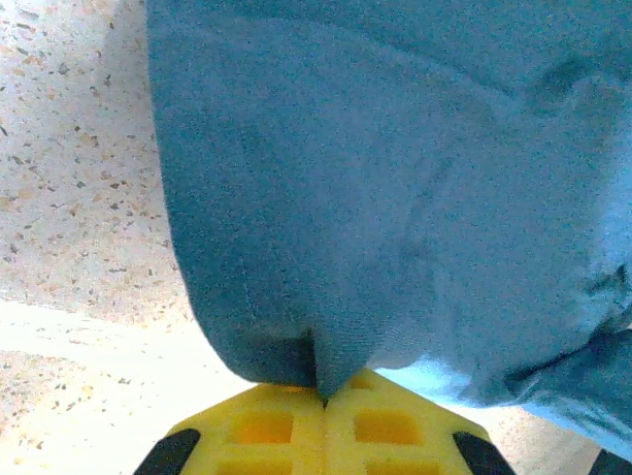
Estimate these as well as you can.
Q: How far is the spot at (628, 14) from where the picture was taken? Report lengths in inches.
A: 10.4
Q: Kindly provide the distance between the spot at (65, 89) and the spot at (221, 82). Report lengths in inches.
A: 2.1
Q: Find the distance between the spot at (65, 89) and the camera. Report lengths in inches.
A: 5.4
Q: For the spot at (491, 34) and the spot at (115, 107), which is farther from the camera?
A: spot at (491, 34)
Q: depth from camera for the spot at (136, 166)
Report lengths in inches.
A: 6.2
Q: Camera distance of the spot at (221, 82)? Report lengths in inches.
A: 6.2
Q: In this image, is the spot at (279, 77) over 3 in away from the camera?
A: Yes.
